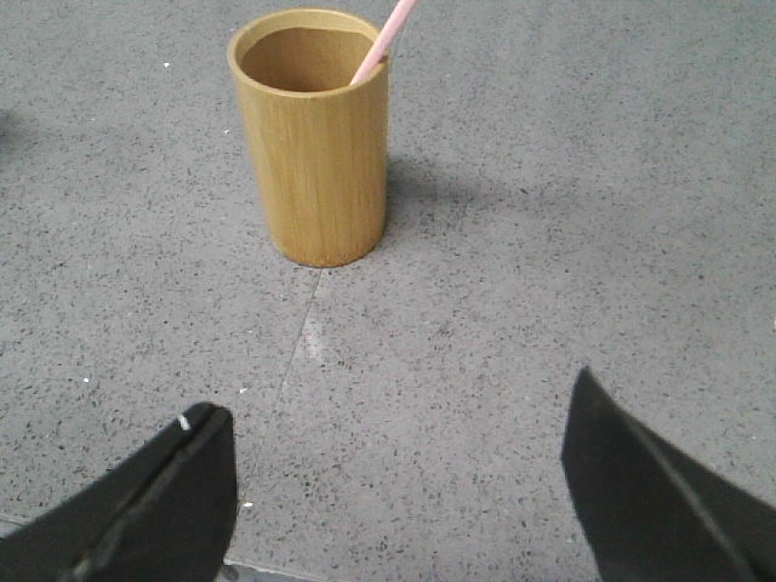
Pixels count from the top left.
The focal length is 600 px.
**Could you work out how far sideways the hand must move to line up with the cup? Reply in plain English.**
1.5 inches left to line up with the cup.

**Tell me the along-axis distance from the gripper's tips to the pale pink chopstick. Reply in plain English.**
8.2 inches or so.

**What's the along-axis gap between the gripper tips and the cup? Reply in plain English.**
Roughly 8.1 inches.

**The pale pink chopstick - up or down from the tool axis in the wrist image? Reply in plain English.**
In the picture, up.

